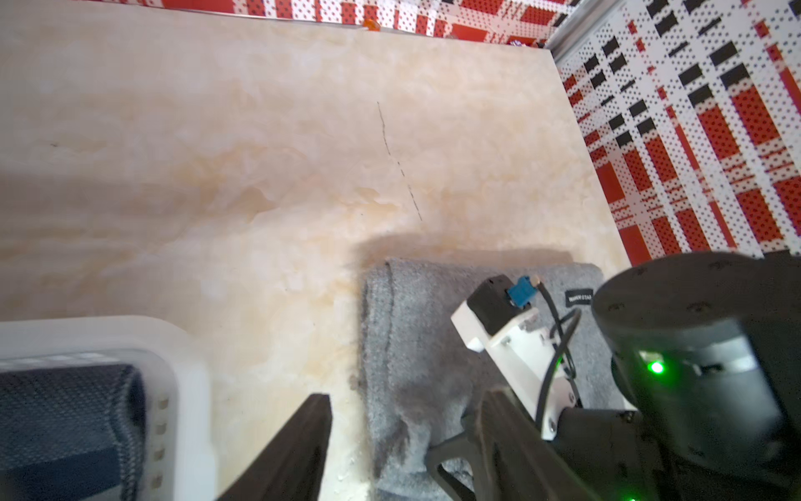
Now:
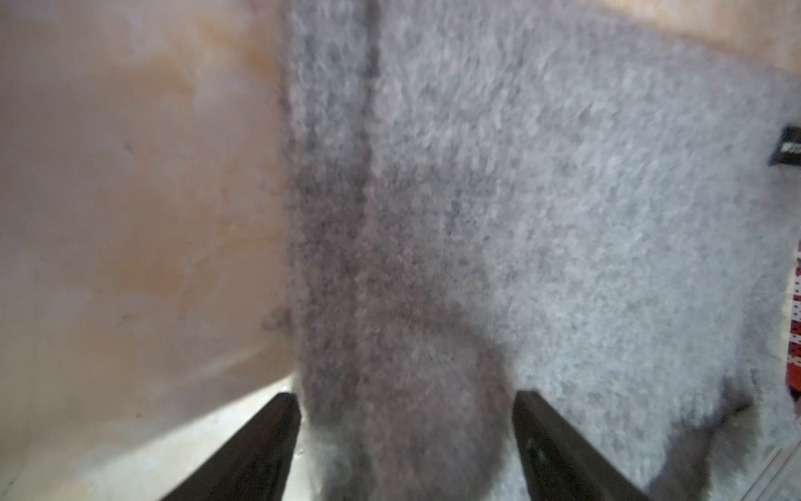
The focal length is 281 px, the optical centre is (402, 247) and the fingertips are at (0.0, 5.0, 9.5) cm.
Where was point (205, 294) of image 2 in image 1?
[330, 374]
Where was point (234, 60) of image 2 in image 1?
[346, 292]
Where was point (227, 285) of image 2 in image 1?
[338, 370]
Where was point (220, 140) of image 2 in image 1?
[340, 318]
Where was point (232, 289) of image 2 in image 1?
[340, 372]
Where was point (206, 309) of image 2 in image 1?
[330, 380]
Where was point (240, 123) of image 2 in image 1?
[346, 311]
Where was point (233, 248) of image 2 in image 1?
[341, 356]
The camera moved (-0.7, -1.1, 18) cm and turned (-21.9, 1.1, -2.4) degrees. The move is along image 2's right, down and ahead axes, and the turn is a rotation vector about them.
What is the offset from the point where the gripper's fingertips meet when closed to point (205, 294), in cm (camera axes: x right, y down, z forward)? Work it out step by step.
Match in image 1: (330, 374)
Lens distortion: small
With the camera's turn undone = (330, 374) rotated by (21.9, -1.1, 2.4) degrees = (328, 256)
Shift in x = 328 - 205 = 123 px
Pixels from centre = 328 - 402 = -74 px
Depth = (focal length * move right - pixels from centre * move ahead) / shift = (281 * (-0.7) - (-74) * 18) / 123 = (-196.7 - (-1332)) / 123 = 1135.3 / 123 = 9.2 cm
Right of the camera = (x - centre x) * depth / focal length = (205 - 402) * 9.2 / 281 = -6.4 cm
Down from the camera = (y - centre y) * depth / focal length = (294 - 247) * 9.2 / 281 = 1.5 cm
From the fingertips = (right, down, depth) - fingertips = (-6.4, 1.5, 9.2) - (0.0, 5.0, 9.5) = (-6.4, -3.5, -0.3) cm
Is that point where the fingertips would close? no
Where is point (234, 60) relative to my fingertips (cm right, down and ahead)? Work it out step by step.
Match in image 1: (346, 292)
Lens distortion: small, but non-square pixels can throw off triangulation
Estimated depth: about 8.8 cm
Right of the camera: about -5.3 cm
Down from the camera: about -5.5 cm
From the fingertips = (right, down, depth) - fingertips = (-5.3, -5.5, 8.8) - (0.0, 5.0, 9.5) = (-5.3, -10.5, -0.7) cm
Is that point where the fingertips would close? no
